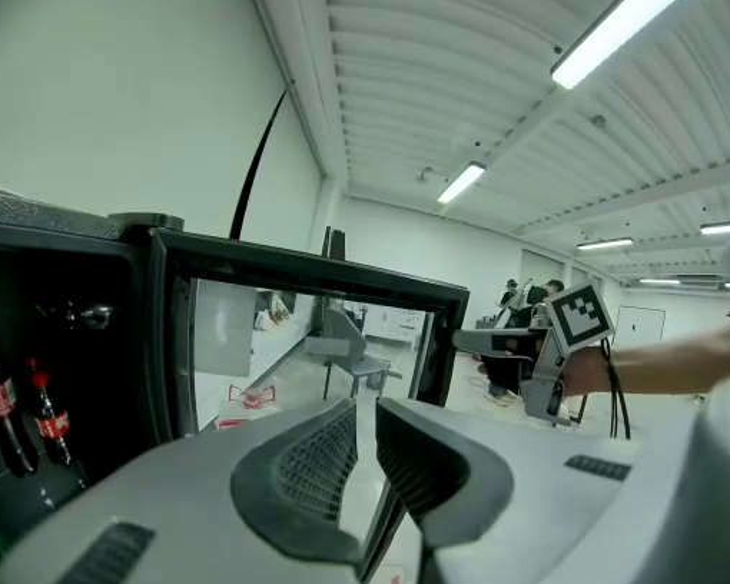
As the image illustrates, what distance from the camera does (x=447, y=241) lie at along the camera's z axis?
13.864 ft

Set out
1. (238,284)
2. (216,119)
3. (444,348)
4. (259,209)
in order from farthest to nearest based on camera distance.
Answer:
1. (259,209)
2. (216,119)
3. (444,348)
4. (238,284)

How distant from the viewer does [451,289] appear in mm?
279

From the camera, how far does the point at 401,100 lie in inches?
69.46

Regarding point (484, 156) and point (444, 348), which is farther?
point (484, 156)

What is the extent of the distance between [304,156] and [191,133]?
5.545 feet

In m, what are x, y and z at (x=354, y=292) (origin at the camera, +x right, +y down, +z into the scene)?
(-0.012, 0.001, 0.244)

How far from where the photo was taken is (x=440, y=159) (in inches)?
104.74

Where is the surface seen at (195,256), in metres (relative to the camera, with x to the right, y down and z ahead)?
(-0.161, -0.034, 0.175)

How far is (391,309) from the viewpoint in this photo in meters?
0.27

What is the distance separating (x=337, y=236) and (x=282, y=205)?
4.400 ft

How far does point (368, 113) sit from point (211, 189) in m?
1.97

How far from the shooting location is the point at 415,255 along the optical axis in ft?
13.64

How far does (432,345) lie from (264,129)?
1.90m

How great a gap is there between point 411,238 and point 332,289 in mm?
4176

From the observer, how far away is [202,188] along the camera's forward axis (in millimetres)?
974

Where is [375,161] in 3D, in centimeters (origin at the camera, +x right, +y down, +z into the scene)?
(16.4, -204.4, 307.3)

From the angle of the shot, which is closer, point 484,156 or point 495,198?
point 484,156

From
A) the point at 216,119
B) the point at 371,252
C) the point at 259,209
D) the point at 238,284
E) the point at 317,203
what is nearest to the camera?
the point at 238,284

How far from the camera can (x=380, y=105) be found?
188.4 cm

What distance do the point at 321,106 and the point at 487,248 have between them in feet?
13.54

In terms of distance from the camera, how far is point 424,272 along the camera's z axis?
4162 millimetres

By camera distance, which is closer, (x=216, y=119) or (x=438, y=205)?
(x=216, y=119)
